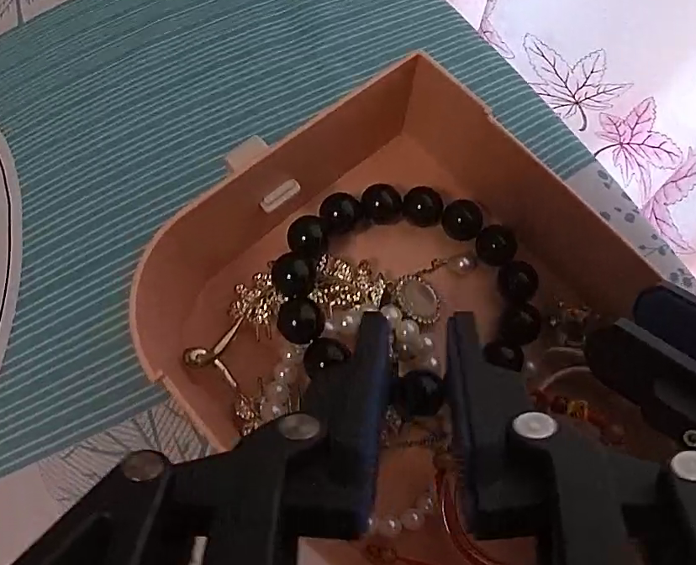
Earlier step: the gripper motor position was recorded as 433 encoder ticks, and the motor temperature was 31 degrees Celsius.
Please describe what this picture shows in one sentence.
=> A dark two-fingered gripper reaches into a container holding a black beaded bracelet and other jewellery, which rests on a surface with striped and leaf-patterned coverings.
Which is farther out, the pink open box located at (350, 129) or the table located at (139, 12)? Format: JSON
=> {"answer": "table"}
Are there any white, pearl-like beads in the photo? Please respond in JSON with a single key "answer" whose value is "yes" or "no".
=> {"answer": "yes"}
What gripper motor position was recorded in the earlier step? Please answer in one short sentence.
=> The recorded gripper motor position was 433 encoder ticks.
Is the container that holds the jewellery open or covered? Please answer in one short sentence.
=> The container is open.
